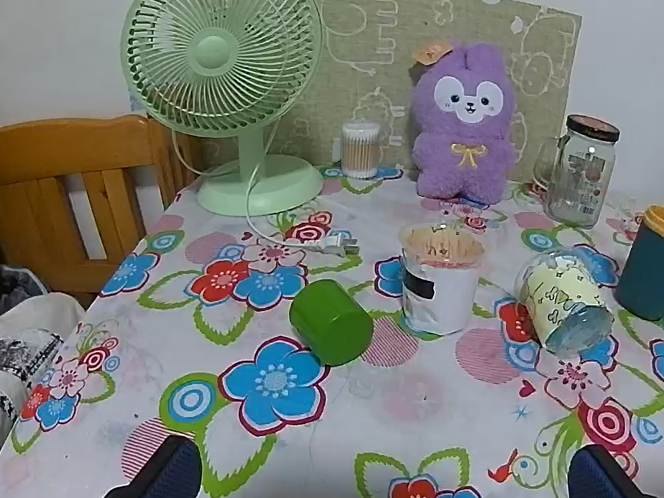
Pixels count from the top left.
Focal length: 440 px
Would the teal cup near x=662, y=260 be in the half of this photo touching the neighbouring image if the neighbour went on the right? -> yes
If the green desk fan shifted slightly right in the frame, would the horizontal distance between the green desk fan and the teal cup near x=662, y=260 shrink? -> yes
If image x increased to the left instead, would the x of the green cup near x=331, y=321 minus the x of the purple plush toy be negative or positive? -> positive
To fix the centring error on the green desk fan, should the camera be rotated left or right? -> left
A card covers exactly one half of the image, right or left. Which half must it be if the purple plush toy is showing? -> left
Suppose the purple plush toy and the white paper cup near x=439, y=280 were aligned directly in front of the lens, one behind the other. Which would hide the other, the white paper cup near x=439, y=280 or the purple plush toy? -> the white paper cup
